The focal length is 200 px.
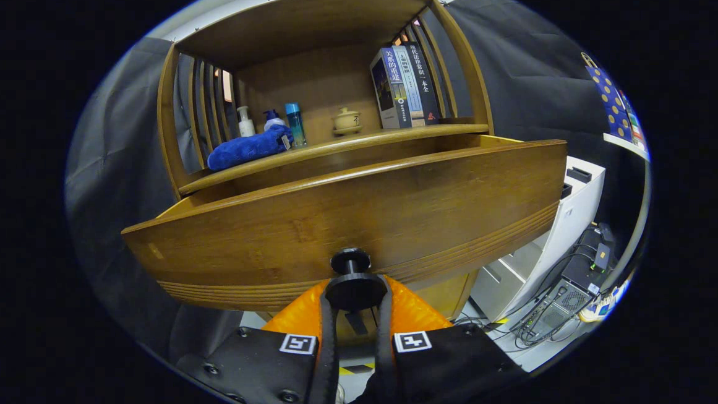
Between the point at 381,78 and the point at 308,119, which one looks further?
the point at 308,119

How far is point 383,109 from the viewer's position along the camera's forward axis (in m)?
0.524

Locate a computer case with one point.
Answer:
(566, 299)

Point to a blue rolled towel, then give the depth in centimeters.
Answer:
[247, 147], 35.9 centimeters

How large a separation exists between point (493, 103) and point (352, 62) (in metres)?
0.995

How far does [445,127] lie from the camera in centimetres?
29.8

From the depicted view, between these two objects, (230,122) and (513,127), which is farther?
(513,127)

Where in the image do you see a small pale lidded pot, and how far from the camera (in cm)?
(347, 121), 52.3 cm

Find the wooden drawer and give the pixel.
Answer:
(340,218)

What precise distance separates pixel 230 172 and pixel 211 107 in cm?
33.1

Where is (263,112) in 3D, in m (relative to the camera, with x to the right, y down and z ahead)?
(-0.321, -0.344, 0.561)

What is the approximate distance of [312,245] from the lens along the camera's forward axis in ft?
0.470

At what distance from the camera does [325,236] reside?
142 mm

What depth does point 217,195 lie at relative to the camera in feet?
1.091

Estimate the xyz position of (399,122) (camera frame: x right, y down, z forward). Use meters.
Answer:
(0.096, -0.216, 0.438)

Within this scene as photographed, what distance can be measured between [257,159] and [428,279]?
15.35 inches

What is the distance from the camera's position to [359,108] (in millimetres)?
602

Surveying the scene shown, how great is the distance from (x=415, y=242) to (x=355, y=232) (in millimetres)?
51

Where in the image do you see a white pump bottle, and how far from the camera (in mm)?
[245,122], 519 mm

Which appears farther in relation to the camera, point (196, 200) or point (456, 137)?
point (456, 137)

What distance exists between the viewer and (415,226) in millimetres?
150

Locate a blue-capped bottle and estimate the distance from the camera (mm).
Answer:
[294,124], 548 mm

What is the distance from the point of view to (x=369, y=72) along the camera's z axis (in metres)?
0.550
